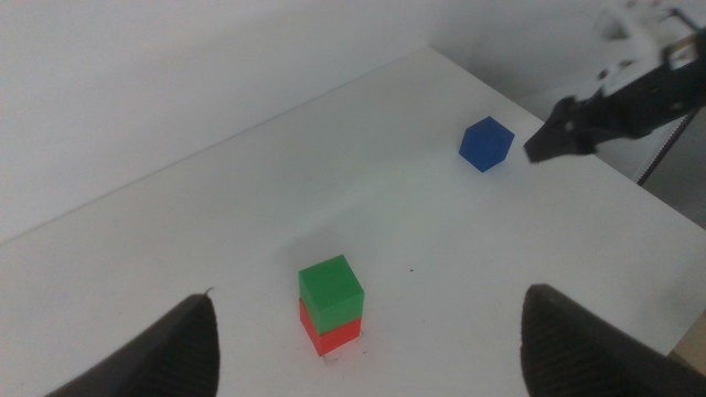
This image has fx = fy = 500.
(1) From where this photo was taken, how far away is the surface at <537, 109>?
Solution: Roughly 100.9 centimetres
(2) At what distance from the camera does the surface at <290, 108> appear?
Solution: Roughly 80.5 centimetres
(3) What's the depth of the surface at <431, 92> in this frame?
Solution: Roughly 83.4 centimetres
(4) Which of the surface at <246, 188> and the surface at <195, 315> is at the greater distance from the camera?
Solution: The surface at <246, 188>
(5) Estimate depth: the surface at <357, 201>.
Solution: Roughly 68.8 centimetres
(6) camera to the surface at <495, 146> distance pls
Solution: Roughly 69.0 centimetres
